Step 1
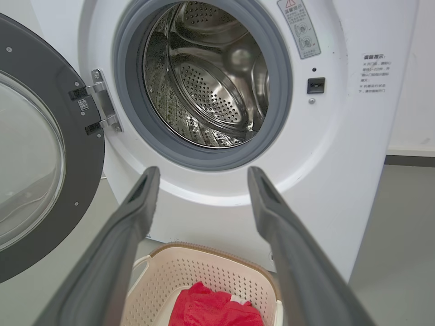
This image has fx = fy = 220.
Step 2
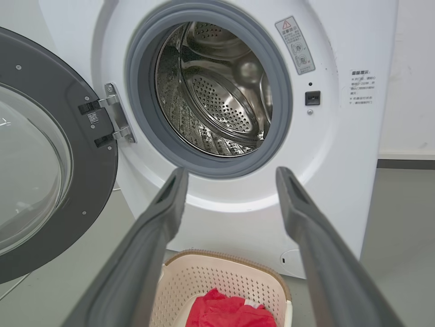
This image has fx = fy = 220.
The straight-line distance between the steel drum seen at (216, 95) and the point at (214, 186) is 42 cm.
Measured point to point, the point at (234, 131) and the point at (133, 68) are 48 cm apart.
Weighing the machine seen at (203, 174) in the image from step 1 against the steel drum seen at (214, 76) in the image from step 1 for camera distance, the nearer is the machine.
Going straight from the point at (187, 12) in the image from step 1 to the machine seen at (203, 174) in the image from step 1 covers 53 cm.
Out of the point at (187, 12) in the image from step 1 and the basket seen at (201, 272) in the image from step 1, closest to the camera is the basket seen at (201, 272) in the image from step 1.
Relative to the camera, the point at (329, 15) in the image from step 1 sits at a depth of 28 cm.
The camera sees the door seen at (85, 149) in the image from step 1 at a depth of 45 cm.
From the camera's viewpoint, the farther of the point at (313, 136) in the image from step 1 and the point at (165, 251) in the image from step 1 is the point at (165, 251) in the image from step 1.
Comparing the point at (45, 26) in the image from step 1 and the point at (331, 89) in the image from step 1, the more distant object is the point at (45, 26) in the image from step 1.
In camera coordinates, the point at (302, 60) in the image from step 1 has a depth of 32 cm.
